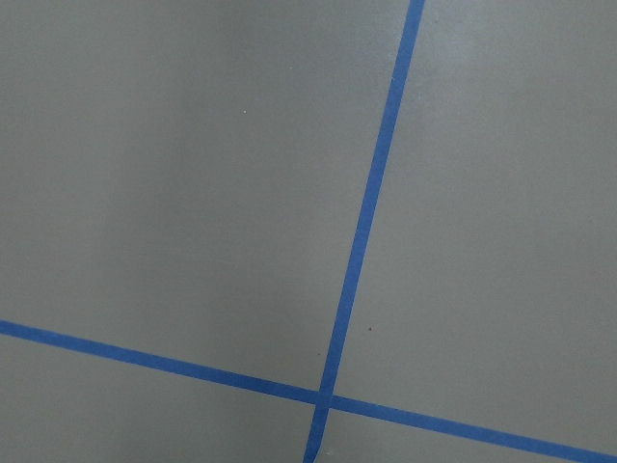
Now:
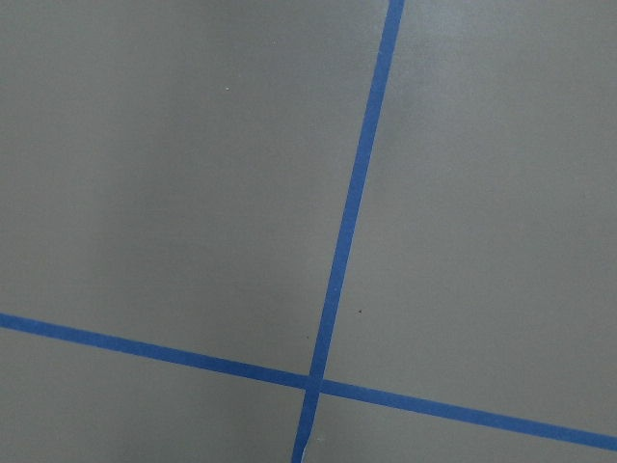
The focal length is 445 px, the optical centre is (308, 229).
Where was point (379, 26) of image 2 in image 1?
[393, 53]
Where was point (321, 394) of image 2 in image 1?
[331, 410]
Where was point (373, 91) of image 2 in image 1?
[386, 115]
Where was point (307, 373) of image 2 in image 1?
[317, 389]
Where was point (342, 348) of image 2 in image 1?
[352, 365]
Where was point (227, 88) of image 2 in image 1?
[244, 110]
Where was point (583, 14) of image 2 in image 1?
[591, 45]
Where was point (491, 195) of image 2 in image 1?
[499, 218]
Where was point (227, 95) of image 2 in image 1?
[244, 116]
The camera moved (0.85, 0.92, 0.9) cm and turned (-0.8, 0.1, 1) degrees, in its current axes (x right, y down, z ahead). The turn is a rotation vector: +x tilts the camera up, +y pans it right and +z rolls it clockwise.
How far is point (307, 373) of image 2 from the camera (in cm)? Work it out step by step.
Match in image 1: (317, 389)
Lens distortion: small
With the camera's turn undone = (317, 389) rotated by (0.8, -0.1, -1) degrees = (319, 382)
Disparity in x = 319 - 307 = 12 px
Pixels from centre = 319 - 308 = 11 px
Depth = (focal length * move right - pixels from centre * move ahead) / disparity = (445 * 0.85 - 11 * 0.9) / 12 = (378.25 - 9.9) / 12 = 368.35 / 12 = 30.7 cm
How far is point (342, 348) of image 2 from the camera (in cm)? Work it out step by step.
Match in image 1: (352, 365)
Lens distortion: small
With the camera's turn undone = (352, 365) rotated by (0.8, -0.1, -1) degrees = (353, 357)
Disparity in x = 353 - 342 = 11 px
Pixels from centre = 353 - 308 = 45 px
Depth = (focal length * move right - pixels from centre * move ahead) / disparity = (445 * 0.85 - 45 * 0.9) / 11 = (378.25 - 40.5) / 11 = 337.75 / 11 = 30.7 cm
